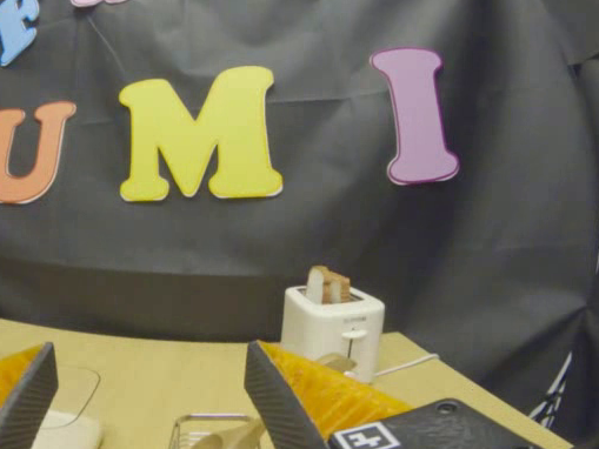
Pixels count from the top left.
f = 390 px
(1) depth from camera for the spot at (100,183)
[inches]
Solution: 31.0 inches
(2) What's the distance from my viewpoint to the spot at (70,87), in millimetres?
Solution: 819 millimetres
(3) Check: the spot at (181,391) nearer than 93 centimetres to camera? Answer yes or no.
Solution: Yes
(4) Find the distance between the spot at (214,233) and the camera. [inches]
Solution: 30.2 inches
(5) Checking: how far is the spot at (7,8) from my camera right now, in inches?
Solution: 33.8 inches
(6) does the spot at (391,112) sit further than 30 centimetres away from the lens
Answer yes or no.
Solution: Yes
